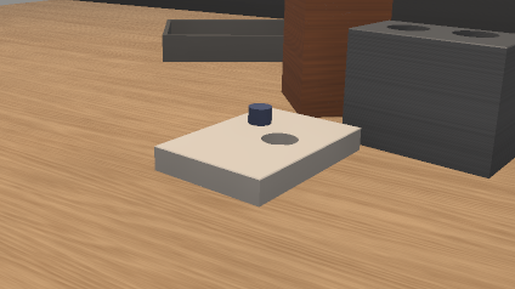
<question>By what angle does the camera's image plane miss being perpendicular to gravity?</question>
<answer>roughly 70 deg</answer>
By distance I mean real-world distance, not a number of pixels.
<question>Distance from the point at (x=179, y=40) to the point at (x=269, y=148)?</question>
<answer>roughly 28.7 centimetres</answer>
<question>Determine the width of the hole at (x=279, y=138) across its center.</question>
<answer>roughly 2.0 centimetres</answer>
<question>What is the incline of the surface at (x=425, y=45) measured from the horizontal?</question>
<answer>roughly 89 deg</answer>
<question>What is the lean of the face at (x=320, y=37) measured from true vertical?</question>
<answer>roughly 0 deg</answer>
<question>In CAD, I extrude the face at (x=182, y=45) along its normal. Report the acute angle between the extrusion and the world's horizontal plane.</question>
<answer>roughly 0 deg</answer>
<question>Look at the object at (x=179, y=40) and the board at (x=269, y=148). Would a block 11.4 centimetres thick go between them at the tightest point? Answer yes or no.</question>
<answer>yes</answer>
